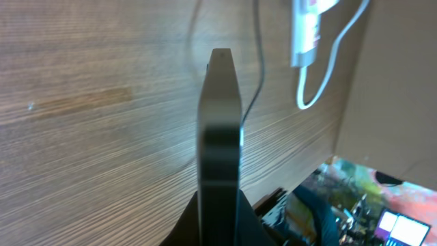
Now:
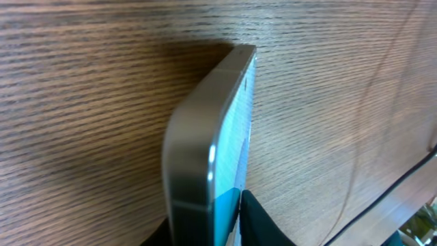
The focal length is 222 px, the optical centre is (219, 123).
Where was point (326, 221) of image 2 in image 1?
hidden
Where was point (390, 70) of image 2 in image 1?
[233, 35]
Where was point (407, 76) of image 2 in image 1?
[249, 41]
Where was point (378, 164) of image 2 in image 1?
[253, 103]
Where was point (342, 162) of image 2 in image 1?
hidden
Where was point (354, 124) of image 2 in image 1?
hidden
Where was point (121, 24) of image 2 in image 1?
out of view
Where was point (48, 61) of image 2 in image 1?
out of view
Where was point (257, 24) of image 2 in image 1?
out of view
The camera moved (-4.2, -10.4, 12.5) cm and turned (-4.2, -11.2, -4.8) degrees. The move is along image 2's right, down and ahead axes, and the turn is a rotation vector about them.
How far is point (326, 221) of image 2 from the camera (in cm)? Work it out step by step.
In image 1: hidden, so can't triangulate
Estimated depth ~ 23.9 cm
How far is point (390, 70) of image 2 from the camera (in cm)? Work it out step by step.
In image 1: (233, 35)
Lens distortion: small
Without the rotation = (233, 35) rotated by (4.2, 11.2, 4.8) degrees = (288, 15)
Disparity in x = 288 - 390 = -102 px
Pixels from centre = 288 - 219 = 69 px
Depth = (focal length * move right - pixels from centre * move ahead) / disparity = (222 * (-4.2) - 69 * 12.5) / (-102) = (-932.4 - 862.5) / (-102) = -1794.9 / (-102) = 17.6 cm
